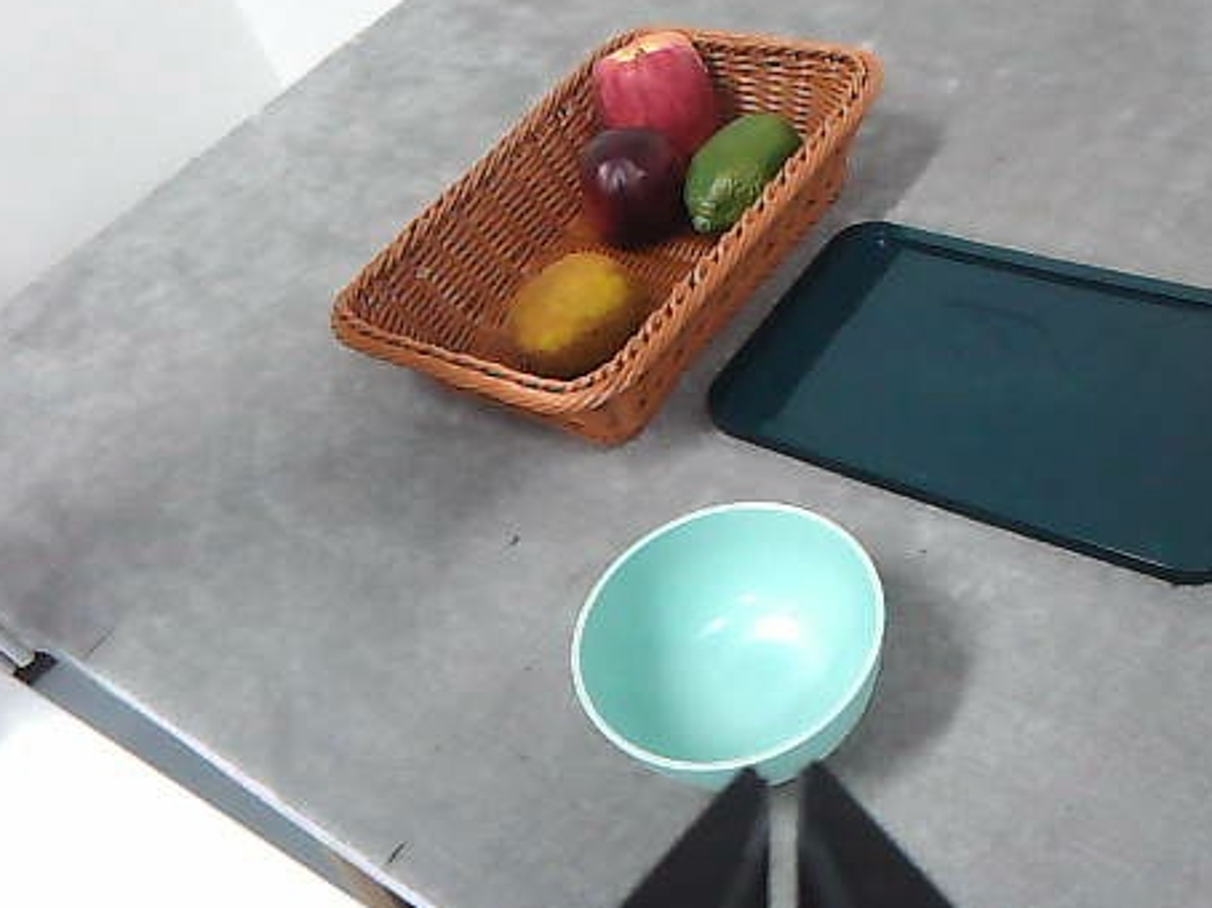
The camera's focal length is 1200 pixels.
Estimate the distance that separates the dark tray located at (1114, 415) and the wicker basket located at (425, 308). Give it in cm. 37.0 centimeters
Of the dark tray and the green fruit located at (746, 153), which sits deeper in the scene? The green fruit
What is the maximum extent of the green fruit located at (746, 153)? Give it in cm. 7.4 centimeters
